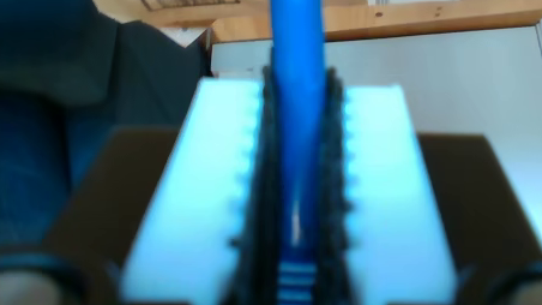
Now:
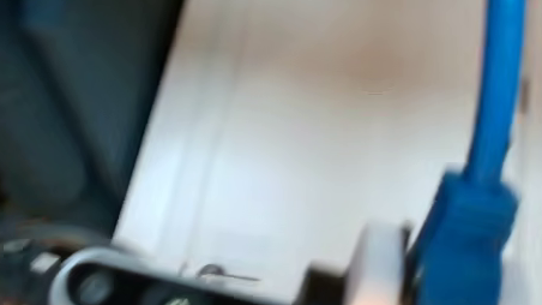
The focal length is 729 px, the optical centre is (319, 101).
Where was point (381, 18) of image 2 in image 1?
[401, 85]
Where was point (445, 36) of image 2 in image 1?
[467, 86]
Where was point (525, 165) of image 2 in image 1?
out of view
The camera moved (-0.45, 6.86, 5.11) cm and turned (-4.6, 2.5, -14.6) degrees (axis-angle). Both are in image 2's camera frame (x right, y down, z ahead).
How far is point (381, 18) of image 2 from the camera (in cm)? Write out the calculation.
In image 1: (401, 85)
Lens distortion: small
Corrected for the turn = (401, 85) rotated by (4.6, -2.5, 14.6) degrees = (378, 44)
Parallax in y = 44 − 18 = 26 px
Pixels from centre = 44 − 101 = -57 px
Depth = (focal length × move down − pixels from centre × move ahead) / parallax = (729 × 6.86 − (-57) × 5.11) / 26 = (5000.94 − (-291.27)) / 26 = 5292.21 / 26 = 203.5 cm
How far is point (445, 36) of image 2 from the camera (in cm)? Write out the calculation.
In image 1: (467, 86)
Lens distortion: small
Corrected for the turn = (467, 86) rotated by (4.6, -2.5, 14.6) degrees = (441, 62)
Parallax in y = 62 − 36 = 26 px
Pixels from centre = 62 − 101 = -39 px
Depth = (focal length × move down − pixels from centre × move ahead) / parallax = (729 × 6.86 − (-39) × 5.11) / 26 = (5000.94 − (-199.29)) / 26 = 5200.23 / 26 = 200.0 cm
